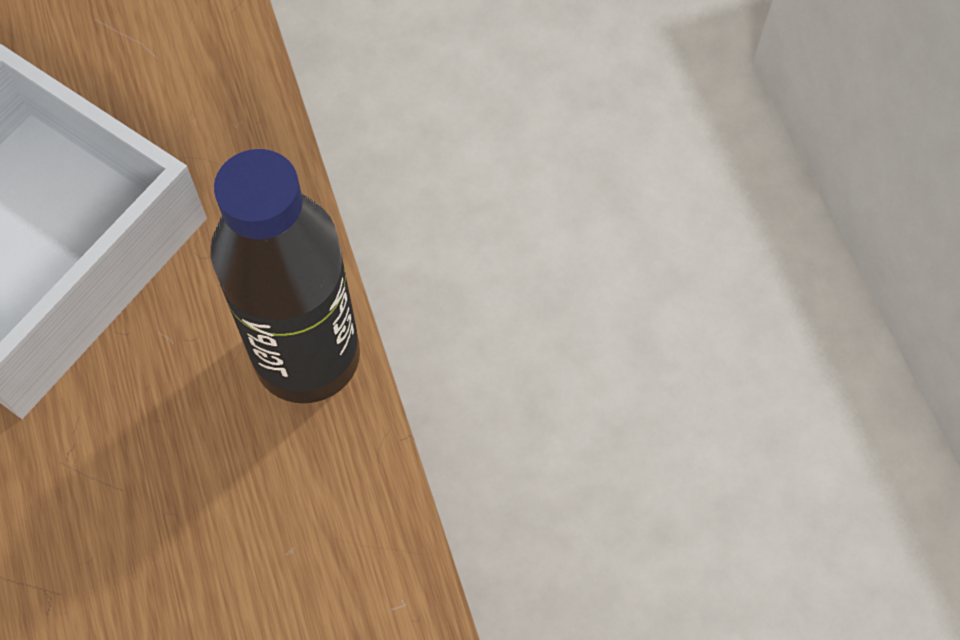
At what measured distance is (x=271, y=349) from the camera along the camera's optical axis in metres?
0.53

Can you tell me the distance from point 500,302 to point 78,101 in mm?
1010

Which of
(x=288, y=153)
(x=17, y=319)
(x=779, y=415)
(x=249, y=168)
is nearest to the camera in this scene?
(x=249, y=168)

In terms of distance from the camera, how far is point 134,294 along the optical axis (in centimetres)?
59.9

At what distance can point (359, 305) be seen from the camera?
1.966ft

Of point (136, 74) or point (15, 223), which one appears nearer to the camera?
point (15, 223)

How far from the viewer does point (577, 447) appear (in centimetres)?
149.5

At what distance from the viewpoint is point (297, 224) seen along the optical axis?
467mm

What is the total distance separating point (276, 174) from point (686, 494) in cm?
109.3

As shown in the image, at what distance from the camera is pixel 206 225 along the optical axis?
0.62 metres

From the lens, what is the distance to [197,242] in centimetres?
61.3

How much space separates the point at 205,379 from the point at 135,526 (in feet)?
0.24

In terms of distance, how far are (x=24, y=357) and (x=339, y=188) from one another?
1111 mm

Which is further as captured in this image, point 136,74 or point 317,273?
point 136,74

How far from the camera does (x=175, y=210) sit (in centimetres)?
58.9

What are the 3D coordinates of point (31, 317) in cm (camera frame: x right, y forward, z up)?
(-19.1, 54.3, 0.1)

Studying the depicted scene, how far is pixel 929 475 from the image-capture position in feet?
4.86

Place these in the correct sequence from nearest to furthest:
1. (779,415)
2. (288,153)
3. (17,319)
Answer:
(17,319) < (288,153) < (779,415)

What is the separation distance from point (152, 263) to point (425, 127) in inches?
43.78

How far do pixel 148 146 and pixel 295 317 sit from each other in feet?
0.45

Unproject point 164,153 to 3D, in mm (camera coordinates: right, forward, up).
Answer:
(-143, 578, 76)

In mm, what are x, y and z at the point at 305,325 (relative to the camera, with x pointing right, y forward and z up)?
(-70, 507, -2)

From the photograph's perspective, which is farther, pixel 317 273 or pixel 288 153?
pixel 288 153
